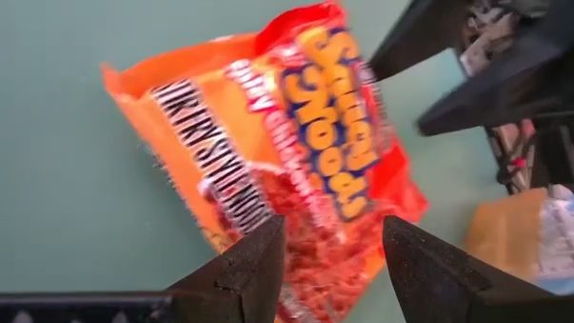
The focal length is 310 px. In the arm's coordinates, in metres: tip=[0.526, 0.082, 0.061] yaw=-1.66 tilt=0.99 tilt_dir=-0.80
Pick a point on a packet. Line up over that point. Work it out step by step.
Packet: at (287, 162)
Going straight down, the gripper lands at: (291, 235)
Gap right in the picture ≈ -0.009 m
Gap up in the picture ≈ 0.026 m
Picture right, in the arm's axes = (cos(yaw), sin(yaw)) = (cos(-1.66), sin(-1.66)) = (-0.089, -0.996)
Picture up, in the arm's axes = (-sin(yaw), cos(yaw)) = (0.996, -0.089)
Move = gap right × picture right + gap up × picture up = -0.009 × (-0.089, -0.996) + 0.026 × (0.996, -0.089) = (0.027, 0.007) m
Target = tip + move = (0.526, 0.082) + (0.027, 0.007) = (0.553, 0.089) m
Length of the move = √(0.027² + 0.007²) = 0.028 m
Already lined up (within 0.02 m)? 0.028 ≥ 0.02, so no
